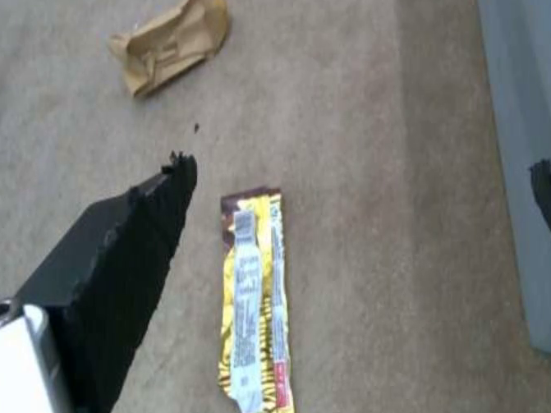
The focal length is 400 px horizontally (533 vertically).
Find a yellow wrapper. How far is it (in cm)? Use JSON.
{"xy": [251, 377], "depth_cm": 41.6}
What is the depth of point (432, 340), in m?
0.42
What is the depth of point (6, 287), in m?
0.50
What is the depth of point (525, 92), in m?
0.38
